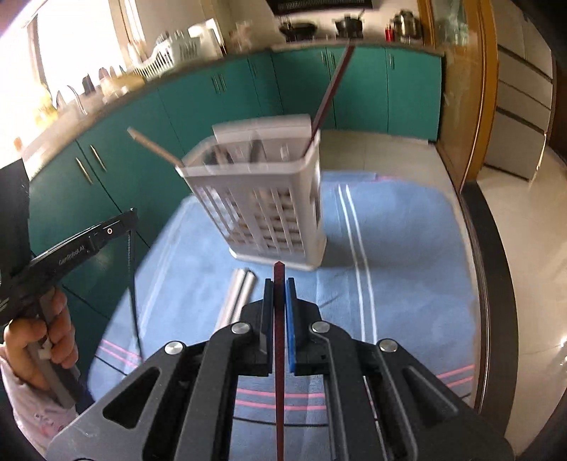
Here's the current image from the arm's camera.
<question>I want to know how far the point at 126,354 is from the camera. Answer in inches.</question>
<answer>around 8.7 in</answer>
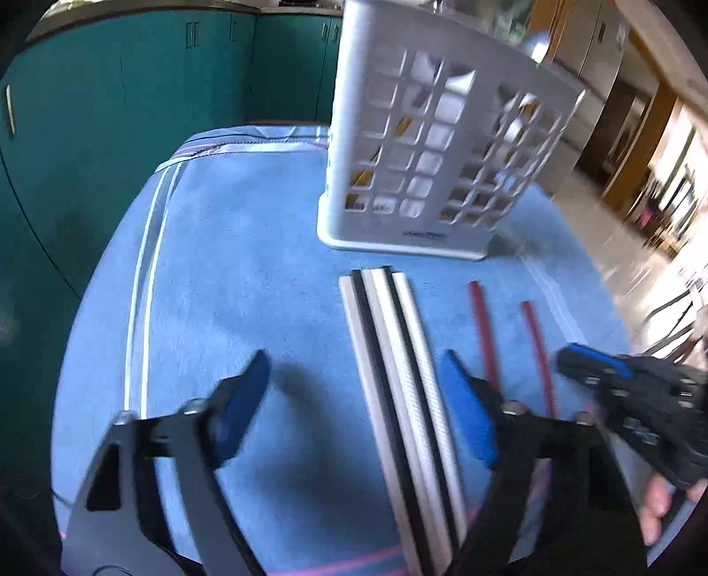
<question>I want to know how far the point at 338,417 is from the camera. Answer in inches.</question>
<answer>around 4.6 in</answer>
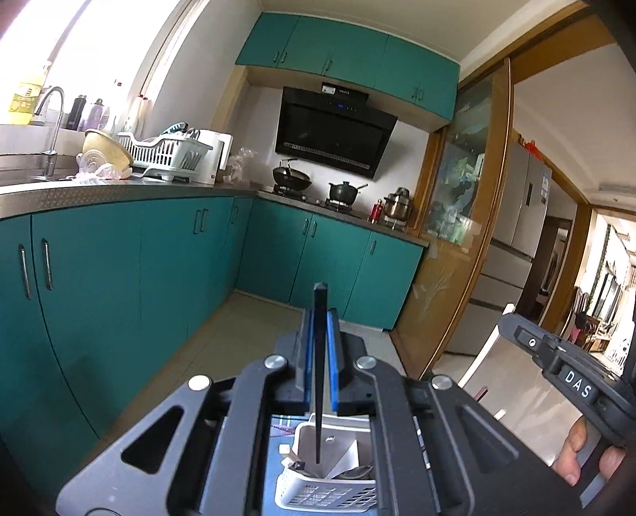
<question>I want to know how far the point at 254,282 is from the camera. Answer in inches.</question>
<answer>around 68.8 in</answer>
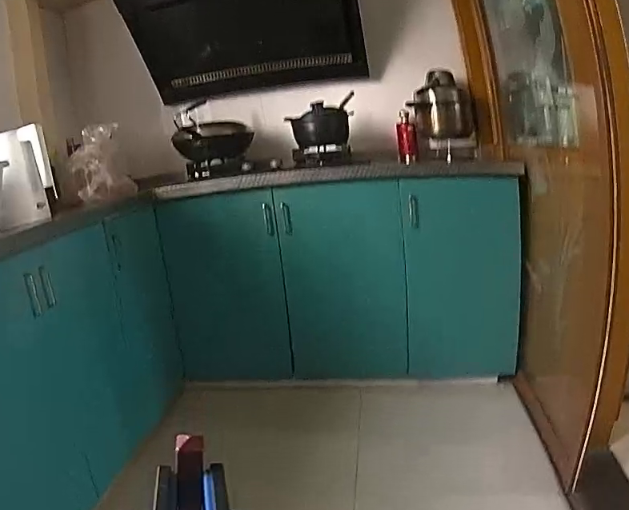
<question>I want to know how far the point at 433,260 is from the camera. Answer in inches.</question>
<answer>around 64.1 in</answer>
